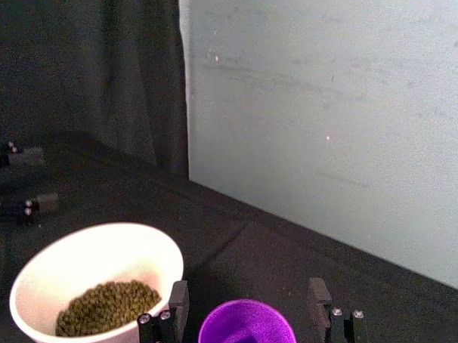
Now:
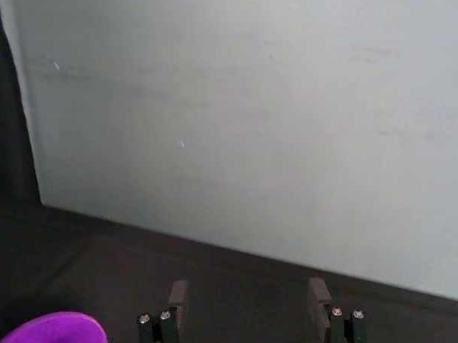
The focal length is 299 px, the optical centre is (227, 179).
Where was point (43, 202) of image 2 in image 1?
[190, 179]
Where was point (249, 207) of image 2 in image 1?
[397, 214]
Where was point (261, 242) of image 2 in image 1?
[404, 254]
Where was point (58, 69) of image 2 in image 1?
[217, 60]
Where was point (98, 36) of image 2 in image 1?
[258, 28]
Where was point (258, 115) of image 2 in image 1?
[428, 111]
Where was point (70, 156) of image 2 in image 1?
[218, 140]
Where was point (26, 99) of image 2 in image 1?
[188, 88]
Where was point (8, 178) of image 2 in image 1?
[168, 156]
